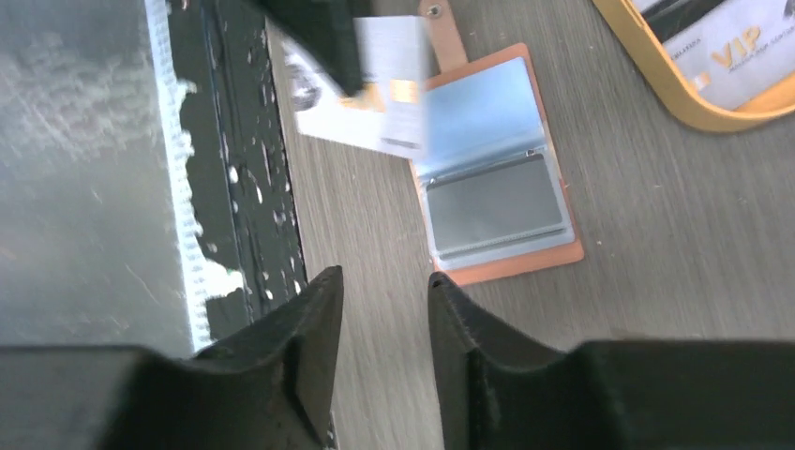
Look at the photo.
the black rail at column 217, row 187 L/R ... Left
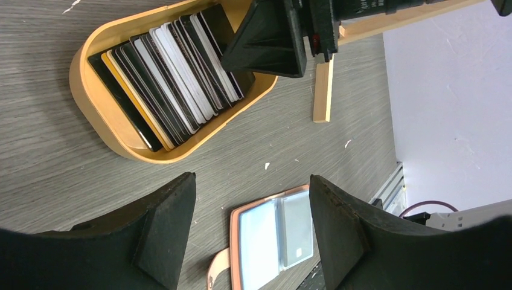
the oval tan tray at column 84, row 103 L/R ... Left
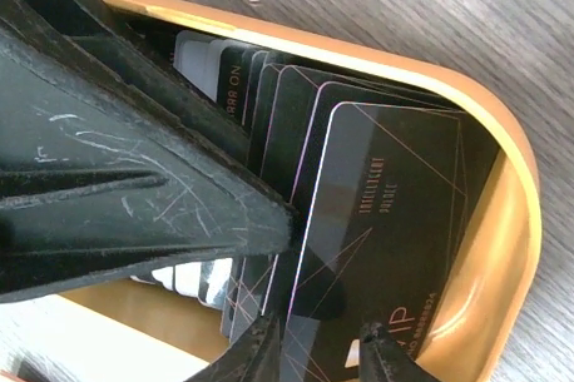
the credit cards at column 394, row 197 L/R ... Right
